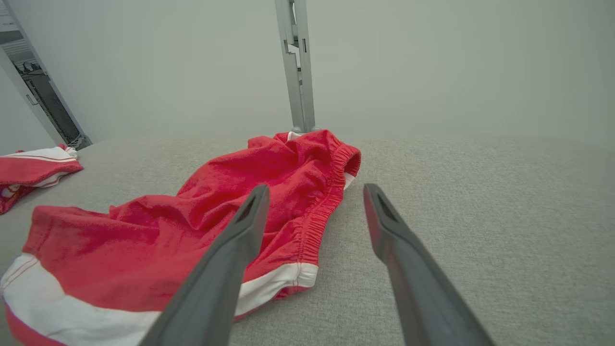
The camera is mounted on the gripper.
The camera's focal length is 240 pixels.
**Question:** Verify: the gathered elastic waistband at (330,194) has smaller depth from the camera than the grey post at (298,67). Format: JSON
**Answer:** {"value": true}

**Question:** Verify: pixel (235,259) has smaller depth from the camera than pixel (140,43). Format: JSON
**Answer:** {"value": true}

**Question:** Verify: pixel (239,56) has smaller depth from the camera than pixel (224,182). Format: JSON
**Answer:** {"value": false}

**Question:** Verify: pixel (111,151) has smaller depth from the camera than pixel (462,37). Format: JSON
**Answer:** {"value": true}

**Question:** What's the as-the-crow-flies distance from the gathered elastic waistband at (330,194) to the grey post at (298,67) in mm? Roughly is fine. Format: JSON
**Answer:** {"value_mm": 582}

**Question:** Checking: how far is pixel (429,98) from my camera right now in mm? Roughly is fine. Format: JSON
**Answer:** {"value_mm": 672}

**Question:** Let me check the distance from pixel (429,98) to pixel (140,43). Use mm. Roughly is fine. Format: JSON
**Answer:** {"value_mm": 918}

